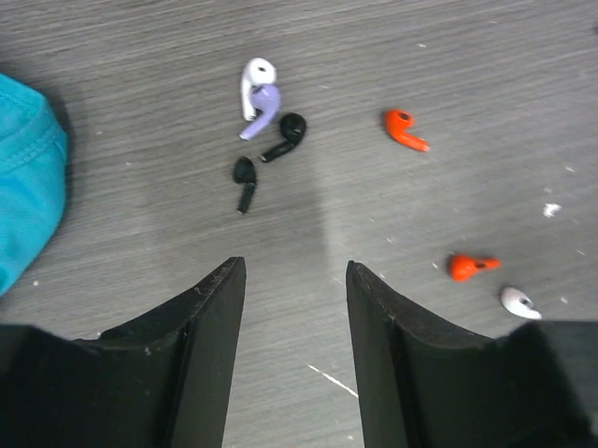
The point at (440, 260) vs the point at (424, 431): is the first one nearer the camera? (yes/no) no
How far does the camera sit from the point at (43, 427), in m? 0.038
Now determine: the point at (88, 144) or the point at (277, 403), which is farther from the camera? point at (277, 403)
